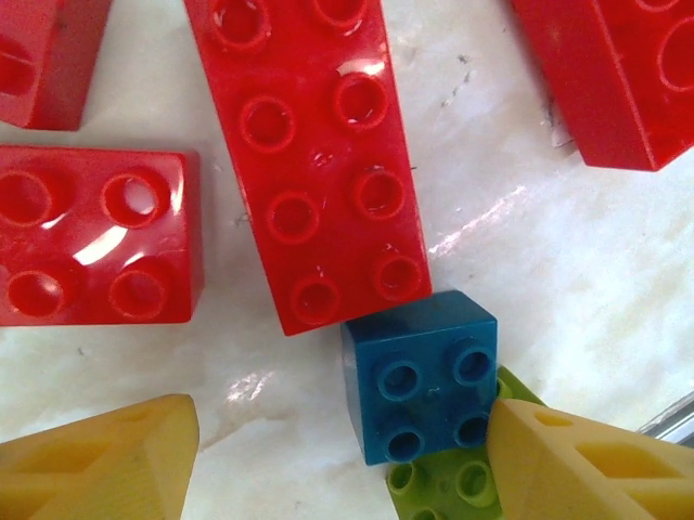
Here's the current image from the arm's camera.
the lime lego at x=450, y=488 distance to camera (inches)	3.9
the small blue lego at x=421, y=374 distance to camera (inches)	3.5
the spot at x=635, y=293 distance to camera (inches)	4.7
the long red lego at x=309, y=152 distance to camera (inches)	3.0
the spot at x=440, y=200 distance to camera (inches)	4.0
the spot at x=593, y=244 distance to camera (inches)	4.4
